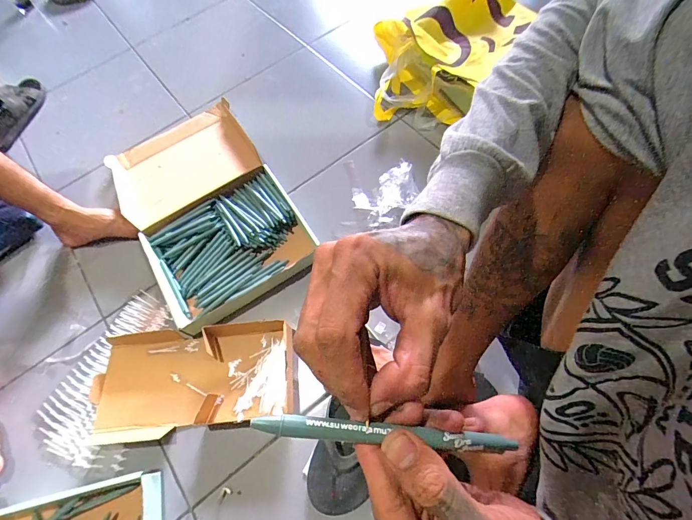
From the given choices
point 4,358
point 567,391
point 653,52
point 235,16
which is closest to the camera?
point 653,52

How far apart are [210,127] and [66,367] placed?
0.593 meters

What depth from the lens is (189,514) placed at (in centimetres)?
54.9

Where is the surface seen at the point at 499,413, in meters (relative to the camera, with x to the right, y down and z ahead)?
(0.210, 0.210, 0.480)

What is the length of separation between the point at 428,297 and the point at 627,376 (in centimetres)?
24.4

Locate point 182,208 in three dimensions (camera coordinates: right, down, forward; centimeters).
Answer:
(-35.2, -11.1, 75.5)

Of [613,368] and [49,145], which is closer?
[613,368]

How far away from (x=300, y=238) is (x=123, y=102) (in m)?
0.657

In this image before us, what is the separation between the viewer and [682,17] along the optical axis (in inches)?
7.82

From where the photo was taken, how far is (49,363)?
26.62 inches

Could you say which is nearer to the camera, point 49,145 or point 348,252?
point 348,252

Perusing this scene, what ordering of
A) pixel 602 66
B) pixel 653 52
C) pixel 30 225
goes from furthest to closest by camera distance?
pixel 30 225
pixel 602 66
pixel 653 52

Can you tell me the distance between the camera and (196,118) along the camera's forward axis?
0.886 metres

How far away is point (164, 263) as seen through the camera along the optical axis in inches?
28.07

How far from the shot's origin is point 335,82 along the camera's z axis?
0.814 m

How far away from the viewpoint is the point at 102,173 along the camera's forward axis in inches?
32.50

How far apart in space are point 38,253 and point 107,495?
21.06 inches

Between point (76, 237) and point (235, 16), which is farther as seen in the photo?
point (235, 16)

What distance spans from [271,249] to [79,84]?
31.36 inches

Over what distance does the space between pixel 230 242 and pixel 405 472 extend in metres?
0.627

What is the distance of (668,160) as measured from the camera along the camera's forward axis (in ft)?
0.723

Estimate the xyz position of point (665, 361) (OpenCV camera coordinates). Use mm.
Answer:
(247, 78, 271)

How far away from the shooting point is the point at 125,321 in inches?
27.55
